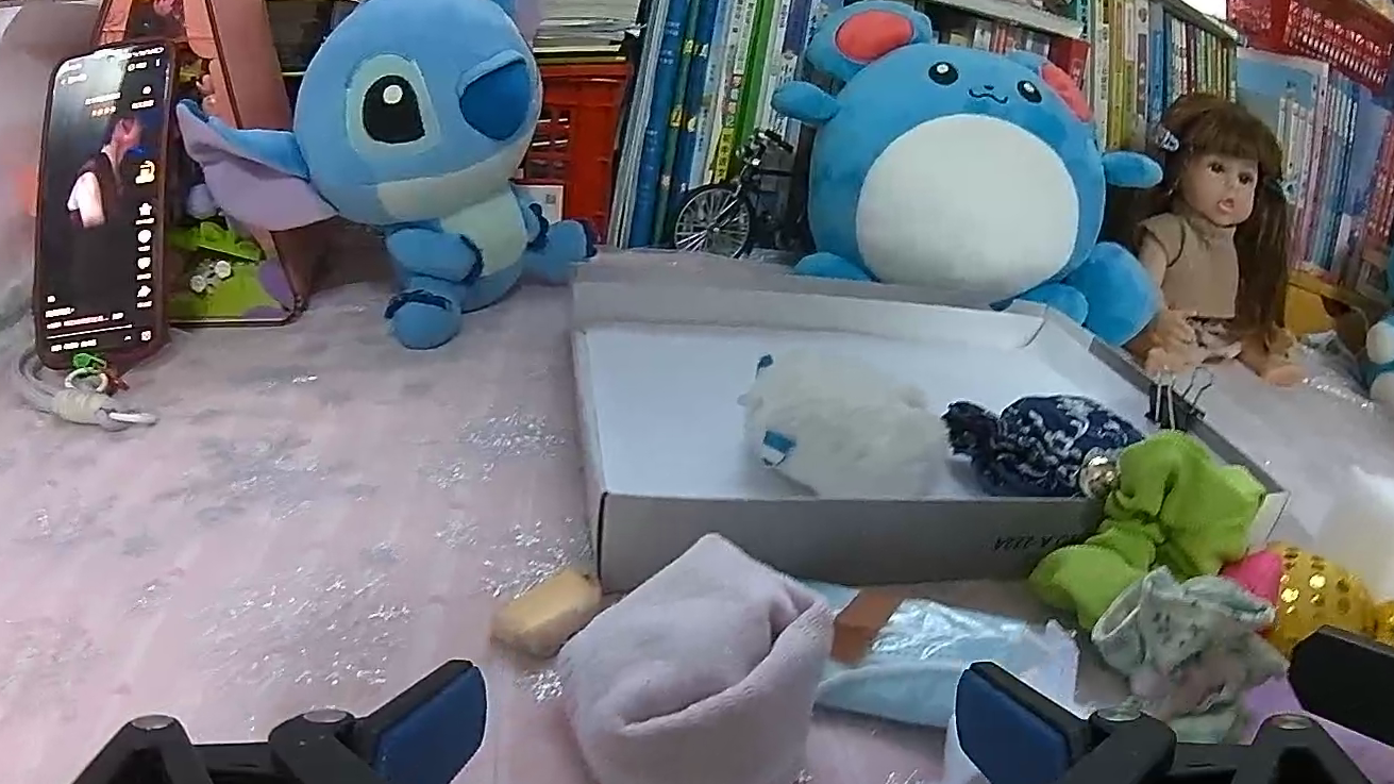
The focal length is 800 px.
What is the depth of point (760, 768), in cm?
16.1
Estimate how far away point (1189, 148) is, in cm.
49.9
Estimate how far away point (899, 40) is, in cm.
47.4
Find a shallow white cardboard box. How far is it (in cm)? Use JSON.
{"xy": [662, 356], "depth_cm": 38.7}
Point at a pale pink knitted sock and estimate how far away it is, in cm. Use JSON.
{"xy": [691, 683], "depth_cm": 16.1}
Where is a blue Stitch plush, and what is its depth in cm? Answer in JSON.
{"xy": [420, 98], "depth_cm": 30.9}
